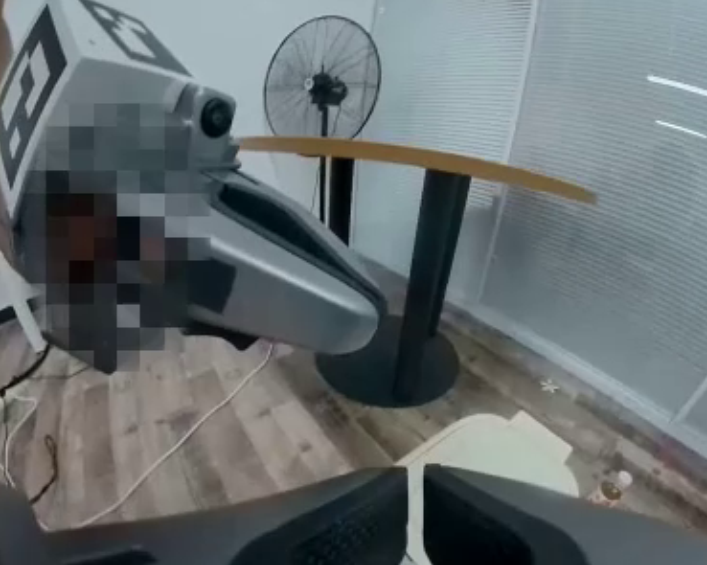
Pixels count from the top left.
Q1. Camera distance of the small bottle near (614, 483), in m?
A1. 0.440 metres.

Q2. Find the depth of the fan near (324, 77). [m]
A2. 1.503 metres.

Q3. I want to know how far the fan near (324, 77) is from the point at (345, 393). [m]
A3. 1.615 metres.

